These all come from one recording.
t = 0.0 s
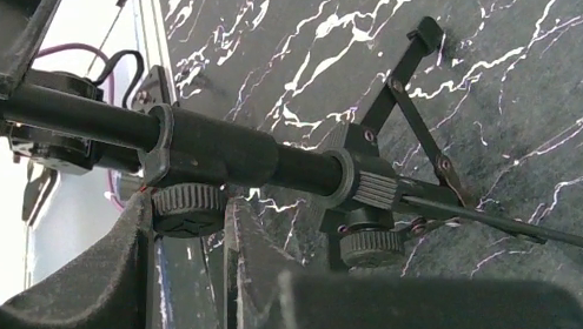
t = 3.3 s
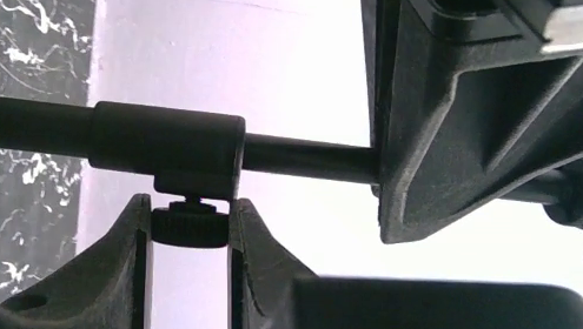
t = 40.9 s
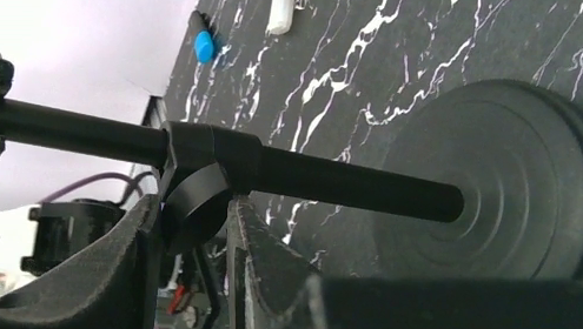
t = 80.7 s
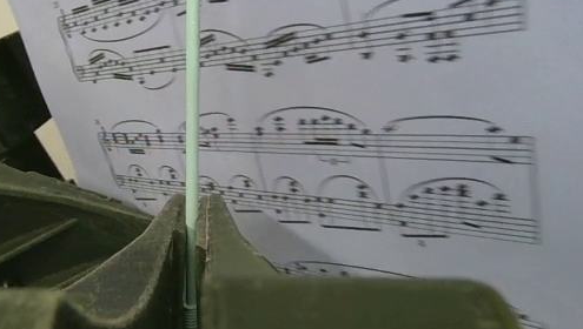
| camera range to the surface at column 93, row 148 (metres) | 0.198 |
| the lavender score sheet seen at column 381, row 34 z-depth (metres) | 0.116 |
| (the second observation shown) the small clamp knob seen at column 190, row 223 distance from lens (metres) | 0.118 |
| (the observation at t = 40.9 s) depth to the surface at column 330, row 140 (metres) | 0.343 |
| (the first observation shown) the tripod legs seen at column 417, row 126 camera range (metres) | 0.242 |
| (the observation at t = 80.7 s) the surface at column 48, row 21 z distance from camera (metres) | 0.177 |
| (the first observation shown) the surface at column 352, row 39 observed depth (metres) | 0.325 |
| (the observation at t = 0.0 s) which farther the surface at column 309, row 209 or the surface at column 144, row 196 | surface at column 309, row 209 |
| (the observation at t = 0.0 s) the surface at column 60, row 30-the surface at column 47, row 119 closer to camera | surface at column 47, row 119 |
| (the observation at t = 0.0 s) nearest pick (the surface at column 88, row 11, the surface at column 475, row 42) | surface at column 475, row 42 |
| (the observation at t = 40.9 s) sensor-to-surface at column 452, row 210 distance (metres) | 0.217 |
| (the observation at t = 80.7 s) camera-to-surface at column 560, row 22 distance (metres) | 0.101 |
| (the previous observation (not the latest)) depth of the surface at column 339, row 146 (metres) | 0.334 |
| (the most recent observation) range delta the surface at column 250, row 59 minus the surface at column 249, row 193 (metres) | -0.028 |
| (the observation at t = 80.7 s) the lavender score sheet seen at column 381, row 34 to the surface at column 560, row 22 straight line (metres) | 0.034 |
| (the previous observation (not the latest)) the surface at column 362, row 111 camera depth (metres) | 0.320 |
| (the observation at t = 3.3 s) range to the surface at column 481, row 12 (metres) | 0.080 |
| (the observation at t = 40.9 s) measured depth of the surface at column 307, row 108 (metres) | 0.373 |
